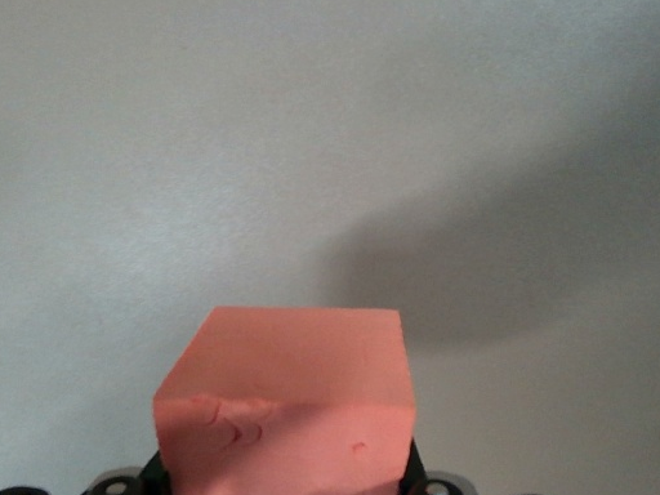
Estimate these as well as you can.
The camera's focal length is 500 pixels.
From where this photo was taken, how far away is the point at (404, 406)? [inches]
4 inches
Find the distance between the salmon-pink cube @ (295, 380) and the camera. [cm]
12 centimetres
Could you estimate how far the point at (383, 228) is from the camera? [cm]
23 centimetres
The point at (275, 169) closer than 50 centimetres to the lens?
yes
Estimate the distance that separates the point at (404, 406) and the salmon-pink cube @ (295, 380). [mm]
27 millimetres
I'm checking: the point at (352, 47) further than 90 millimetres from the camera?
yes
